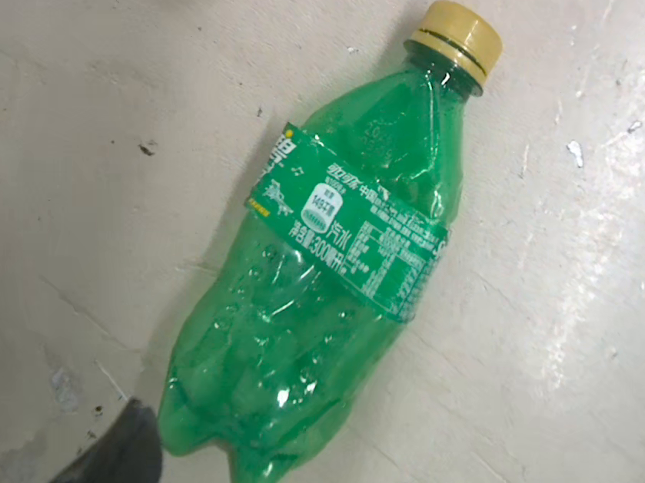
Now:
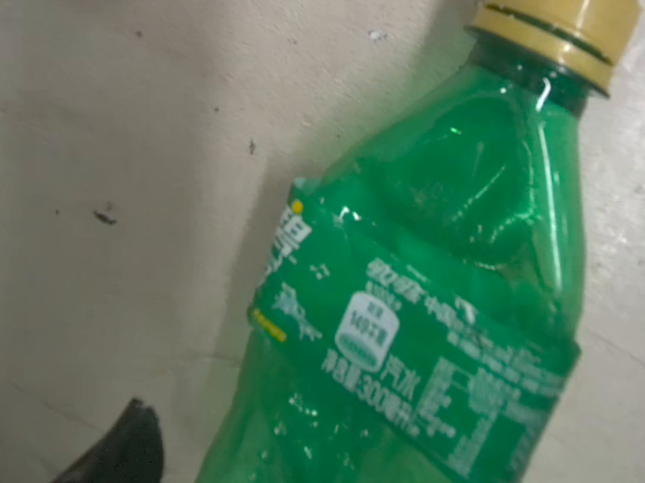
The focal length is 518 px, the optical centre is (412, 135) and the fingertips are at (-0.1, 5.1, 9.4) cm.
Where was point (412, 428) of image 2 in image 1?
[342, 269]
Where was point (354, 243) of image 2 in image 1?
[321, 154]
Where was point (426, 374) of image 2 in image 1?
[355, 232]
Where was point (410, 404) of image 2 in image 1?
[343, 253]
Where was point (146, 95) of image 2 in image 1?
[195, 68]
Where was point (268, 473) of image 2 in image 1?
[240, 306]
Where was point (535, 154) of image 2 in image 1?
[435, 113]
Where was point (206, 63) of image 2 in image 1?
[239, 53]
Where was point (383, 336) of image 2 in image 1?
[331, 210]
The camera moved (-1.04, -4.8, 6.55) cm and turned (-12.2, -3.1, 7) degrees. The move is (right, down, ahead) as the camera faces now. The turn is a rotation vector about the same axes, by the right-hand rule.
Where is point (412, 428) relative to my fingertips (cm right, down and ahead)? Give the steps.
Same point in image 1: (342, 269)
Lens distortion: small
With the camera's turn undone = (342, 269) rotated by (12.2, 3.1, -7) degrees = (382, 161)
Parallax in y = 161 - 428 = -267 px
Pixels from centre = 161 - 135 = 26 px
Depth = (focal length × move down - pixels from centre × move ahead) / parallax = (518 × (-4.8) - 26 × 6.55) / (-267) = (-2486.4 - 170.3) / (-267) = -2656.7 / (-267) = 10.0 cm
Right of the camera ≈ 0.0 cm
Down from the camera ≈ 5.3 cm
From the fingertips = (right, down, depth) - fingertips = (0.0, 5.3, 10.0) - (-0.1, 5.1, 9.4) = (0.1, 0.2, 0.6) cm
Between the fingers? yes
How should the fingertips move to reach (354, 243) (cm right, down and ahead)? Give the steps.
Same point in image 1: (321, 154)
Lens distortion: small
With the camera's turn undone = (321, 154) rotated by (12.2, 3.1, -7) degrees = (345, 53)
Parallax in y = 53 - 243 = -190 px
Pixels from centre = 53 - 135 = -82 px
Depth = (focal length × move down - pixels from centre × move ahead) / parallax = (518 × (-4.8) - (-82) × 6.55) / (-190) = (-2486.4 - (-537.1)) / (-190) = -1949.3 / (-190) = 10.3 cm
Right of the camera ≈ -1.2 cm
Down from the camera ≈ 2.0 cm
From the fingertips = (right, down, depth) - fingertips = (-1.2, 2.0, 10.3) - (-0.1, 5.1, 9.4) = (-1.1, -3.1, 0.9) cm
Between the fingers? no
